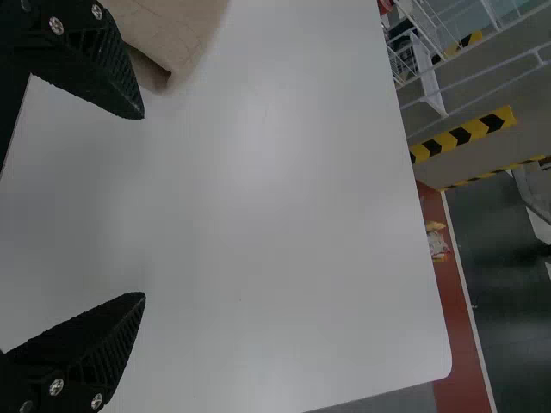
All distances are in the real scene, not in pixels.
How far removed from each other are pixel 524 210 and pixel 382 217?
20.213 feet

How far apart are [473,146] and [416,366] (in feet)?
7.304

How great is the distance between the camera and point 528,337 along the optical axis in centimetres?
351.5

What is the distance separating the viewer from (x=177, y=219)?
28.2 centimetres

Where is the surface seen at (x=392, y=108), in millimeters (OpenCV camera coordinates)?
(225, -191, 674)

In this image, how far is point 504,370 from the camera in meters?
2.836

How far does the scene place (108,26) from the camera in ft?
0.430

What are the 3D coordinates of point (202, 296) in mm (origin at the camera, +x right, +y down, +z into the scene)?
(-62, 75, 275)

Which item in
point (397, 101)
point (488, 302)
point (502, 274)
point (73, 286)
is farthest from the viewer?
point (502, 274)

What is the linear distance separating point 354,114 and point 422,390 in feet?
6.312

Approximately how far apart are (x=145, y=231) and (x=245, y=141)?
0.154m

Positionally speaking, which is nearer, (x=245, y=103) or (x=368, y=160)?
(x=245, y=103)

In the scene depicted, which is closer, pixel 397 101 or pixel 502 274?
pixel 397 101

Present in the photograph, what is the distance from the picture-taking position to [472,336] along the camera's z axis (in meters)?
2.585

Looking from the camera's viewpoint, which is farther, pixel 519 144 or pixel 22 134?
pixel 519 144

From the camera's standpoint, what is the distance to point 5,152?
21.4 cm

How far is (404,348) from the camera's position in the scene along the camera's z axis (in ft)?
1.448

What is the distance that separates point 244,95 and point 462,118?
2.202m

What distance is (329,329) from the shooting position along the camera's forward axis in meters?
0.359

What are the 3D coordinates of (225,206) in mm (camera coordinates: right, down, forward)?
(-51, 2, 320)

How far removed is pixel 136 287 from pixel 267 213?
0.499 feet

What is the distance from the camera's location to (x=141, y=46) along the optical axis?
29.5 centimetres

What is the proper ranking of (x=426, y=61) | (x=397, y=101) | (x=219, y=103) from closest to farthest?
(x=219, y=103) → (x=397, y=101) → (x=426, y=61)
